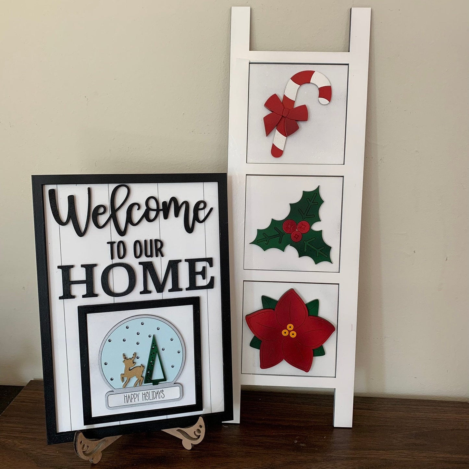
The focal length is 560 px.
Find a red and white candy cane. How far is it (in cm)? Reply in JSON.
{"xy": [288, 110], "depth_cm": 58.1}
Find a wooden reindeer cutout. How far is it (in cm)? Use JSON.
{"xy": [131, 371], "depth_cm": 55.1}
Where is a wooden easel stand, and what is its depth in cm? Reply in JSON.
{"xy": [102, 444], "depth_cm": 54.3}
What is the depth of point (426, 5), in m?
0.58
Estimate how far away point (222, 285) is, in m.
0.57
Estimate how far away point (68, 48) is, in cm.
59.2
